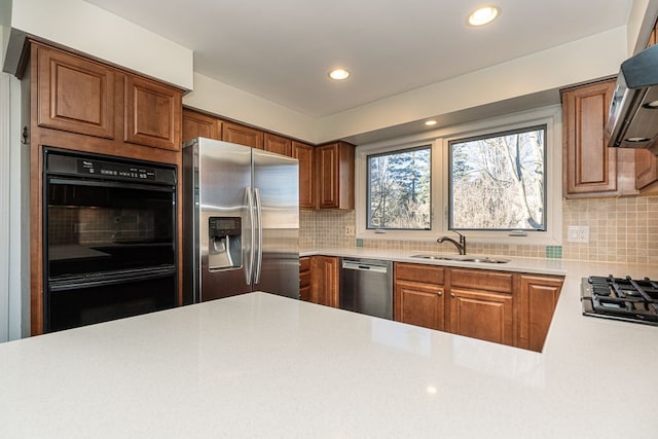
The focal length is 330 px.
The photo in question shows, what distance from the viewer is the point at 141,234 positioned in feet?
6.73

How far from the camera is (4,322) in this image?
204 centimetres

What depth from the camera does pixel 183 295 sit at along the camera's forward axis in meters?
2.28

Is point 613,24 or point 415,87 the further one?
point 415,87

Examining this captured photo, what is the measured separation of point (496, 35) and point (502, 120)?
0.91 m

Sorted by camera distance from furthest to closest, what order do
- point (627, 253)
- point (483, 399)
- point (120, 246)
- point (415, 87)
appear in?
point (415, 87)
point (627, 253)
point (120, 246)
point (483, 399)

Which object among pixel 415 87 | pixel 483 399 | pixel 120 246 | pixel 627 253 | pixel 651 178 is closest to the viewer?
pixel 483 399

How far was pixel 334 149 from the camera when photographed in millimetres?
3711

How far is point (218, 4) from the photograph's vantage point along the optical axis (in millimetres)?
1859

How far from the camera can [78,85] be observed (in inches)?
71.2

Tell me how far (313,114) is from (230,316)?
3.04 metres

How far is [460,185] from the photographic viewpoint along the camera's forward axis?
3.16 metres

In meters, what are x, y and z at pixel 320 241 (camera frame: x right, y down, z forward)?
(-0.11, 0.28, 4.25)

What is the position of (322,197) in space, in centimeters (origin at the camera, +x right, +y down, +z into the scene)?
(-8, -25, 380)

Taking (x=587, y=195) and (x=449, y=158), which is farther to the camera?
(x=449, y=158)

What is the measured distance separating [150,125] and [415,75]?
2.03 m

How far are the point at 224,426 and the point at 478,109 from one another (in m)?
2.87

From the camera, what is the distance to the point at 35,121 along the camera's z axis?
167cm

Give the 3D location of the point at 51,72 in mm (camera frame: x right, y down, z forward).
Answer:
(-1438, -763, 1722)

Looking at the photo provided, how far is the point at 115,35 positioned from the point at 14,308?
1777mm

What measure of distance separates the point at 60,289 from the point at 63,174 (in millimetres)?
597

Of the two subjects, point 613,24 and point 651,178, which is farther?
point 613,24

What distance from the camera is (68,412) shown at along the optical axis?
1.68ft
